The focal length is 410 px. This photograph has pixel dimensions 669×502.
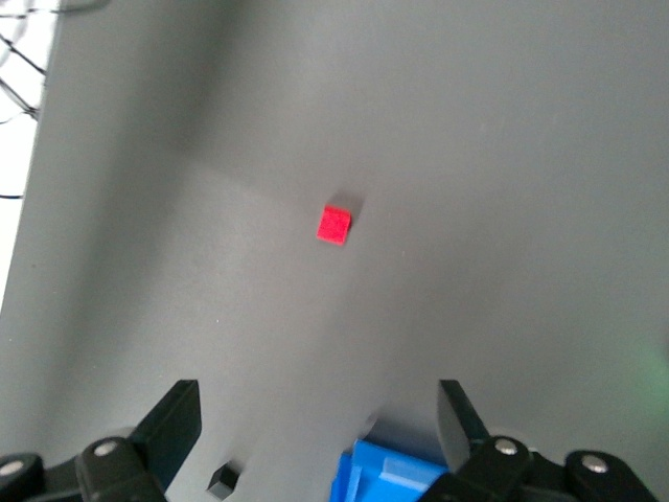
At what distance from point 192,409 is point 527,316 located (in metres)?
0.546

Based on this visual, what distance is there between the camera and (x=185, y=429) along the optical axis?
0.140 meters

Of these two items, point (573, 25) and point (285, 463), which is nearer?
point (573, 25)

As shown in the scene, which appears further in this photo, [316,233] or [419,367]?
[419,367]

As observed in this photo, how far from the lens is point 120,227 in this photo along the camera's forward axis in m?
0.560

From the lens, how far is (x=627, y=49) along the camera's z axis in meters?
0.457

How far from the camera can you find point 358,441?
638 mm

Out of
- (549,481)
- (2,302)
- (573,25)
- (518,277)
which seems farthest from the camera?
(2,302)

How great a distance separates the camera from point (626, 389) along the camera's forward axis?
622 millimetres

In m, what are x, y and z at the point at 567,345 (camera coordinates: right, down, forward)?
(0.343, 0.139, 0.599)

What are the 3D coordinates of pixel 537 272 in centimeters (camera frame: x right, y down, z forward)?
(27.8, 2.8, 55.9)

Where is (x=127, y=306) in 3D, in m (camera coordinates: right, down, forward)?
(-0.317, 0.082, 0.606)

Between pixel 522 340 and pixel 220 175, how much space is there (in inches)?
19.36

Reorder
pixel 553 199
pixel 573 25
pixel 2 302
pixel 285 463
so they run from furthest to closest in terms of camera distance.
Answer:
1. pixel 285 463
2. pixel 2 302
3. pixel 553 199
4. pixel 573 25

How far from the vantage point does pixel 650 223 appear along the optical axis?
0.528m

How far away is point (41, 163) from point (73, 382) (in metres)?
0.359

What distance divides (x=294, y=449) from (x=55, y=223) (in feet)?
1.685

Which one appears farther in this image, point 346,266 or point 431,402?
point 431,402

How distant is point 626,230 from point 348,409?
480mm

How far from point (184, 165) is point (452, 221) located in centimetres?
35.9

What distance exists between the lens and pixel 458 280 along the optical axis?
1.865 ft

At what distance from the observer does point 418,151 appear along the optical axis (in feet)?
1.665

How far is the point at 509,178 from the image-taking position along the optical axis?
0.515m
